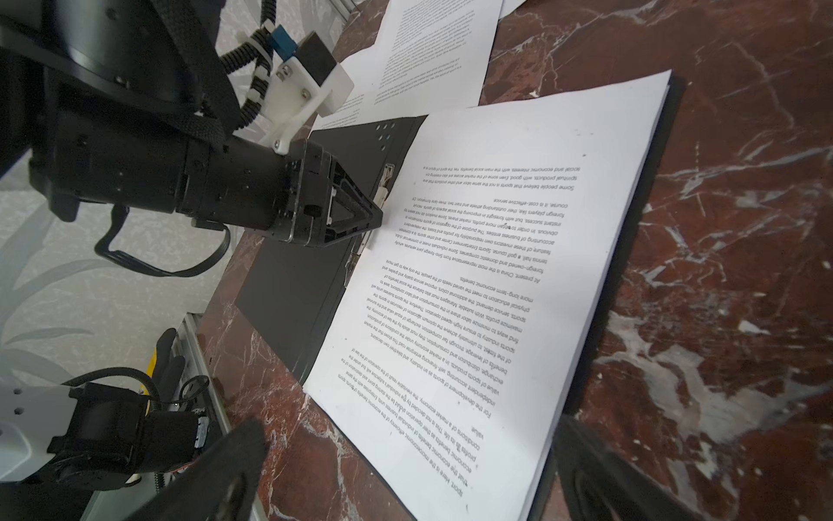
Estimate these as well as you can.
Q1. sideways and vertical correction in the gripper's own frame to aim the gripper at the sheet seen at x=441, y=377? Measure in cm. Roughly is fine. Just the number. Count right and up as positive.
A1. [3, -8]

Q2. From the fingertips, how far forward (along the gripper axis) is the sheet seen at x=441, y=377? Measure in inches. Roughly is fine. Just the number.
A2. 4

